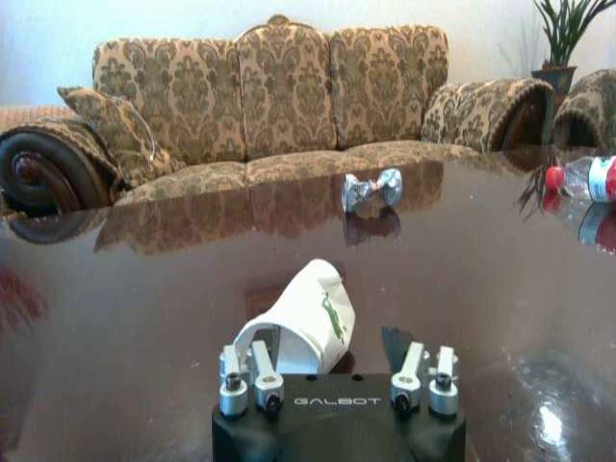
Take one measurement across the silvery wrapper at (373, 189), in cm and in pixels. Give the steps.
Real size ≈ 11.1 cm
Edges: (341, 194), (401, 186)
Size in pixels = √((401 - 341)² + (194 - 186)²) = 61 px
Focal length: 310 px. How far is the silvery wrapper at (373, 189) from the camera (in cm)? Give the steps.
Distance = focal length × real size / size in pixels = 310 × 11.1 / 61 = 56.4 cm
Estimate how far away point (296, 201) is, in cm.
64.9
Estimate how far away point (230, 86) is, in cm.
170.5
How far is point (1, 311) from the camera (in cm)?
35.0
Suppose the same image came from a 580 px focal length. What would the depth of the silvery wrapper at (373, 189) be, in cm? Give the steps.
Distance = focal length × real size / size in pixels = 580 × 11.1 / 61 = 105.5 cm
